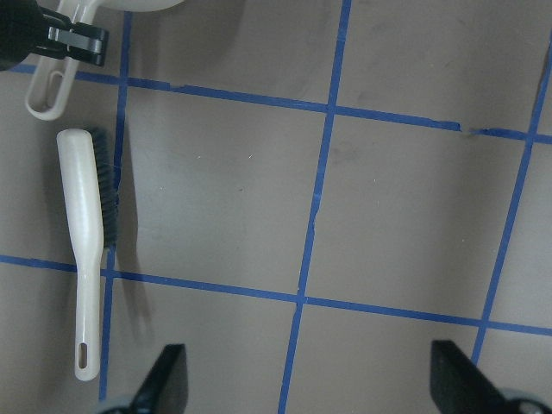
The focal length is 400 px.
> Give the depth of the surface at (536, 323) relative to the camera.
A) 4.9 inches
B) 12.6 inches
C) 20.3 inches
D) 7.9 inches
C
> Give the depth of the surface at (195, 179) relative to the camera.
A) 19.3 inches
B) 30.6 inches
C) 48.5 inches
A
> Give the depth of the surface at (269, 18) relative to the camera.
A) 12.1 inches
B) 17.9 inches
B
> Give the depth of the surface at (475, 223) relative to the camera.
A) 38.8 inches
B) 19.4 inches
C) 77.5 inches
B
